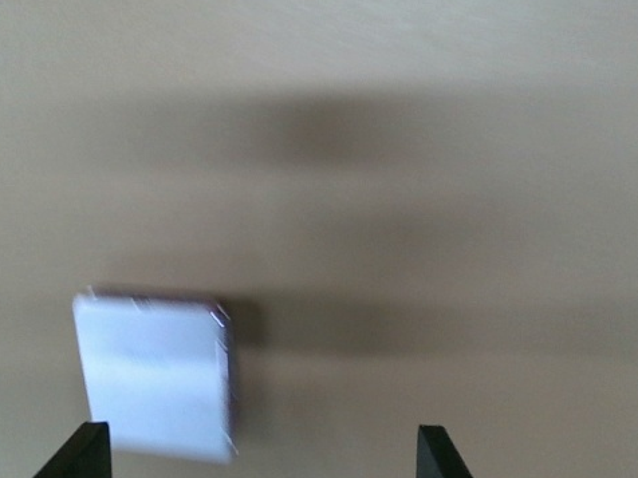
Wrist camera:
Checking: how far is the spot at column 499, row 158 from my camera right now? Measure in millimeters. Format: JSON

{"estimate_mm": 216}

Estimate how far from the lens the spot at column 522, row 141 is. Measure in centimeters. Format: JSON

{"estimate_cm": 21.3}

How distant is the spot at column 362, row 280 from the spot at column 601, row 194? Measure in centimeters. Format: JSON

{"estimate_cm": 10.5}

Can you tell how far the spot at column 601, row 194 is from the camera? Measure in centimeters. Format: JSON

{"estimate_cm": 21.7}

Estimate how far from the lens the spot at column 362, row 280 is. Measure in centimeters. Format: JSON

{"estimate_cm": 23.9}

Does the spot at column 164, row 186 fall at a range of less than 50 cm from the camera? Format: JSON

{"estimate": true}

